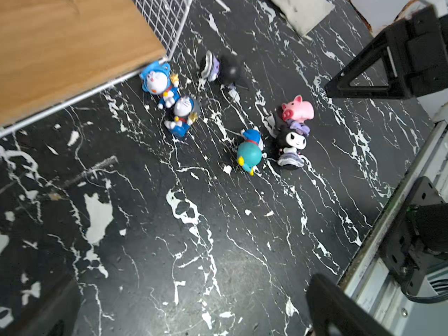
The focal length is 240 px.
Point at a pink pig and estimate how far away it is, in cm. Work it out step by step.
Location: (299, 110)
Edge pixels: (282, 117), (311, 104)
Span in pixels = sqrt((311 - 282)^2 + (117 - 104)^2) = 32 px
Actual span ≈ 4.3 cm
Depth = focal length * actual span / span in pixels = 240 * 4.3 / 32 = 32.2 cm
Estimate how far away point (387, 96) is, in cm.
22.7
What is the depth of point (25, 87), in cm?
21.1
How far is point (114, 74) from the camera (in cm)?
24.7
